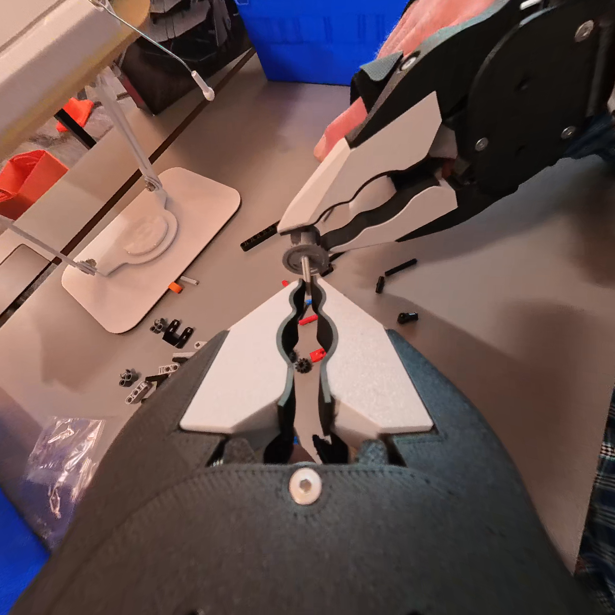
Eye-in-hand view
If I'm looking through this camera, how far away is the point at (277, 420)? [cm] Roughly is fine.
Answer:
7 cm
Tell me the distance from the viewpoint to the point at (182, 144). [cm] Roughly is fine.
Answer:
41 cm
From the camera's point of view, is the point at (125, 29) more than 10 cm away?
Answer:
yes
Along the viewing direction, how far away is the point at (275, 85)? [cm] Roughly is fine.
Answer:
42 cm
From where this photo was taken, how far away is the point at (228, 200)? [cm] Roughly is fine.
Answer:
33 cm
